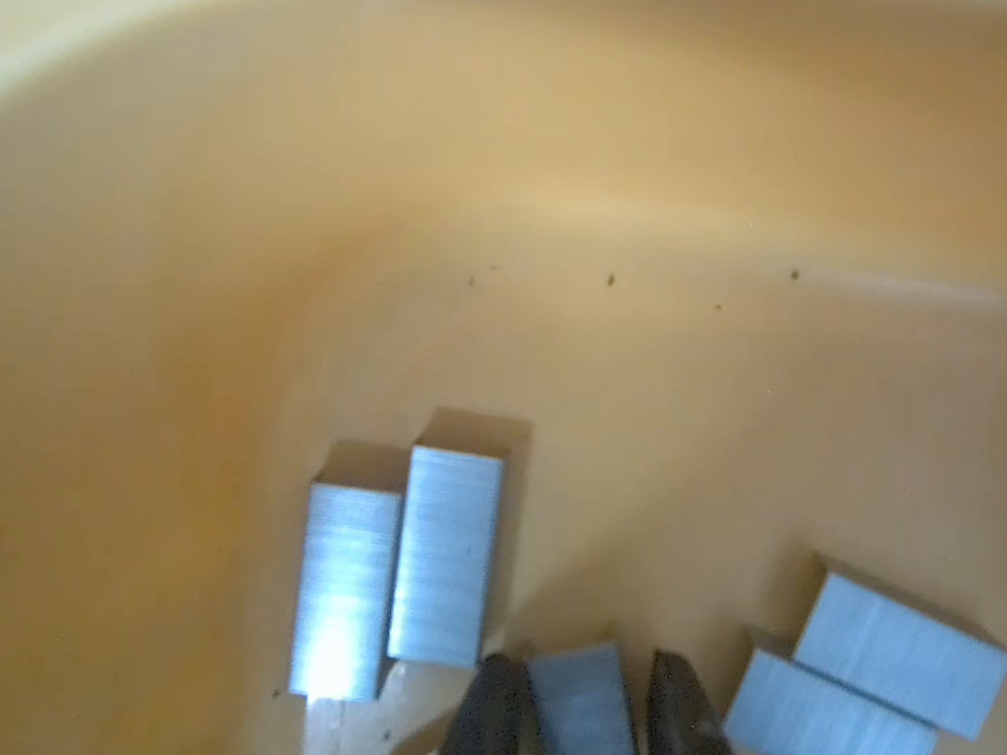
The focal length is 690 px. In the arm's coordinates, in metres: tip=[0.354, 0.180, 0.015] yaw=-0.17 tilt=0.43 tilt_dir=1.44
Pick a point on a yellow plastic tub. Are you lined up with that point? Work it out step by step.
Yellow plastic tub: pixel (692, 223)
Where the gripper would land: (568, 686)
Offset right in the image ≈ 0.017 m
Offset up in the image ≈ 0.059 m
Image right, in the arm's axes = (cos(yaw), sin(yaw)) = (cos(-0.17), sin(-0.17)) = (0.986, -0.169)
Image up, in the arm's axes = (-sin(yaw), cos(yaw)) = (0.169, 0.986)
Move = offset right · image right + offset up · image up = 0.017 · (0.986, -0.169) + 0.059 · (0.169, 0.986) = (0.027, 0.055) m
Target = tip + move = (0.354, 0.180) + (0.027, 0.055) = (0.381, 0.235) m
Length of the move = √(0.027² + 0.055²) = 0.061 m
Lined up (within 0.02 m)? 0.061 ≥ 0.02, so no
